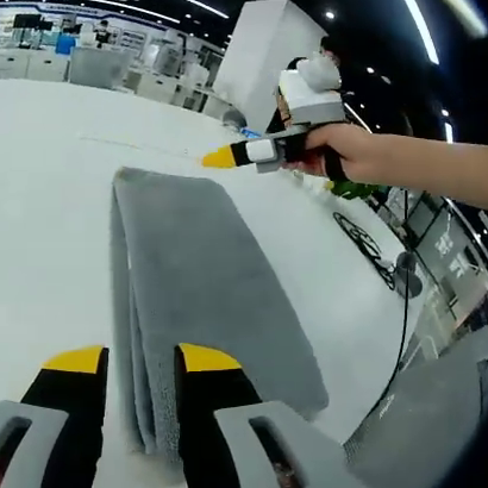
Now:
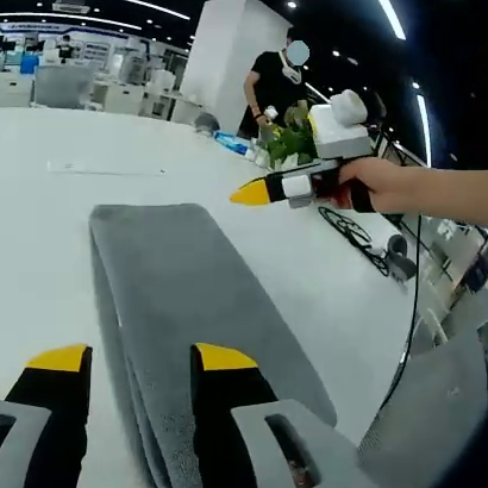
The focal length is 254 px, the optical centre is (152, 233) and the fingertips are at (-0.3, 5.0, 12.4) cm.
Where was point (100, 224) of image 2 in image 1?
[123, 184]
